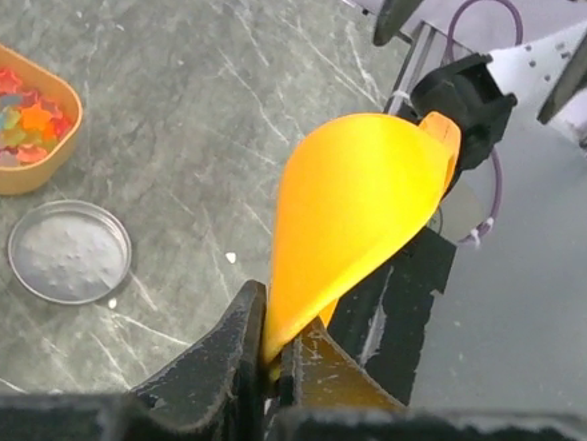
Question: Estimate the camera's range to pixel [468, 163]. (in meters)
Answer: Somewhere near 0.522 m.

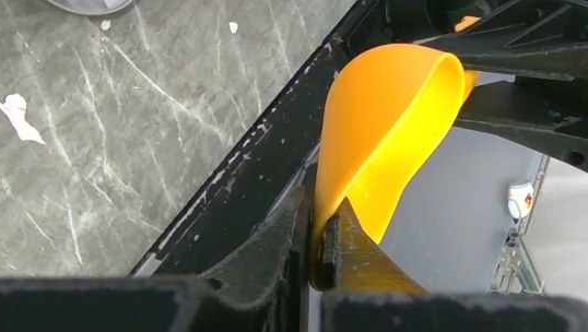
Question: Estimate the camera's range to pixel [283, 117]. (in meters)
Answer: Somewhere near 0.439 m.

